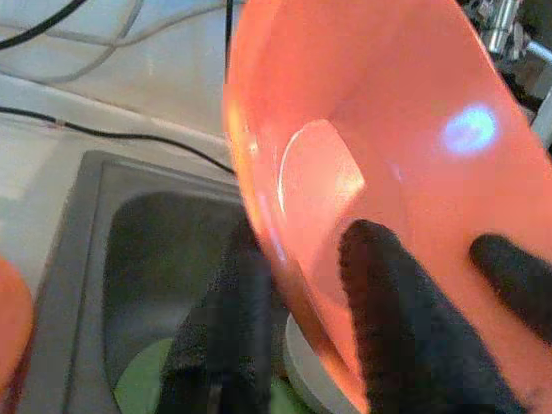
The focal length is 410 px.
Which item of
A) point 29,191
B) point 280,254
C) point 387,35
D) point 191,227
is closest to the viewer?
point 280,254

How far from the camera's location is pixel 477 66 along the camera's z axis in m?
0.194

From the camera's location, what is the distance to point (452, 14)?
0.593ft

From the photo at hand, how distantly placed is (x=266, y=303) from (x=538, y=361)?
0.157 metres

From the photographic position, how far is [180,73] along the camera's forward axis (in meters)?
0.480

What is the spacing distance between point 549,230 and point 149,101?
42.9 centimetres

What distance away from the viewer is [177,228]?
43.7 centimetres

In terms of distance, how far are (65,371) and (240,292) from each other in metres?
0.165

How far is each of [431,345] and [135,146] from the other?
46.8cm

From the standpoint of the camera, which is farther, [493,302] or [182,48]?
[182,48]

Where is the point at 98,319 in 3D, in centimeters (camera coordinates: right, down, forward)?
(-10.1, 6.4, 22.8)

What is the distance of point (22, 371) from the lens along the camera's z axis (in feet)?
0.595

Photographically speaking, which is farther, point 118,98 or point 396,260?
point 118,98

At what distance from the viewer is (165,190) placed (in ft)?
1.361

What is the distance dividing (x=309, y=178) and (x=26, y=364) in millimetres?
156

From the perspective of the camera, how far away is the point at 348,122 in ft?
0.627

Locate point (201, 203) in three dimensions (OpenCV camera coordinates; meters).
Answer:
(-0.082, -0.003, 0.445)

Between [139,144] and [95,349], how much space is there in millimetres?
320

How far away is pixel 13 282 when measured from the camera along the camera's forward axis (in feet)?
0.696

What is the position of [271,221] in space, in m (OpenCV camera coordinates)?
(-0.001, 0.003, 0.078)

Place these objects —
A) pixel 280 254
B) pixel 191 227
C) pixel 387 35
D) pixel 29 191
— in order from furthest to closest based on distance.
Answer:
1. pixel 191 227
2. pixel 29 191
3. pixel 387 35
4. pixel 280 254

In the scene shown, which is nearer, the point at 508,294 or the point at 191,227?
the point at 508,294

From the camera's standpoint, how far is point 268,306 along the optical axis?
0.229 ft
